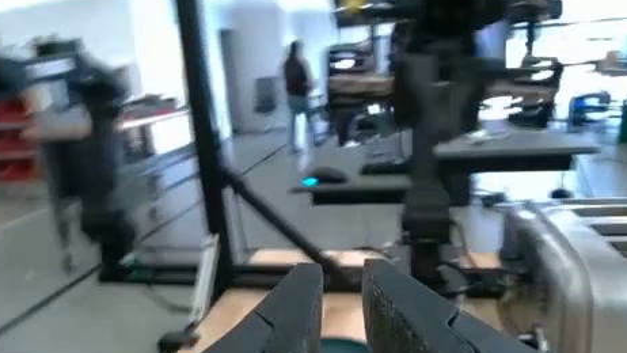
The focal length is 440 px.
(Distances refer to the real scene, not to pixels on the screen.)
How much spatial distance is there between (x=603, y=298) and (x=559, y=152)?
797 mm

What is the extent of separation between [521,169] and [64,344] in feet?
7.173

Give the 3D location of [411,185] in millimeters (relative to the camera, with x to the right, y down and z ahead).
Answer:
(164, 15, 737)

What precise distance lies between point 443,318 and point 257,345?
0.030 meters

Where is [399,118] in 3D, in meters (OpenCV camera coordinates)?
(0.068, -0.045, 0.351)

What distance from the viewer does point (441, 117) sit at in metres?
0.324

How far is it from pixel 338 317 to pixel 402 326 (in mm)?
651

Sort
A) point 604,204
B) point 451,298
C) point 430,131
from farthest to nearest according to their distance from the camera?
point 451,298
point 604,204
point 430,131

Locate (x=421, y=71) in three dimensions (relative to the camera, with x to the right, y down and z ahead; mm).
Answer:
(81, -78, 333)

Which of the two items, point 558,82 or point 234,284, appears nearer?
point 558,82

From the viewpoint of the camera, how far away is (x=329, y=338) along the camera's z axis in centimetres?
57.5

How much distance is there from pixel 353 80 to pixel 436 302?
0.305 meters

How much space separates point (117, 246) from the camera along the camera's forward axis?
842 mm

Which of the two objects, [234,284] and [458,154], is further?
[458,154]

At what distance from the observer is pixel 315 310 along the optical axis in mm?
77

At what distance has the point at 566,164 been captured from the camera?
1.105 metres

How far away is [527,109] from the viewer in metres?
0.356

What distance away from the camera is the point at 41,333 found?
7.281ft

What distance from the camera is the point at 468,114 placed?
33.9cm

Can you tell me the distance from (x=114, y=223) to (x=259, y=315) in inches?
33.03

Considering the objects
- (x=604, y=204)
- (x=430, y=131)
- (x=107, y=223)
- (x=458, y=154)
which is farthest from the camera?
(x=458, y=154)

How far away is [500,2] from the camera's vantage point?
0.340 m

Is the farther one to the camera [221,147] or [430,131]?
[221,147]
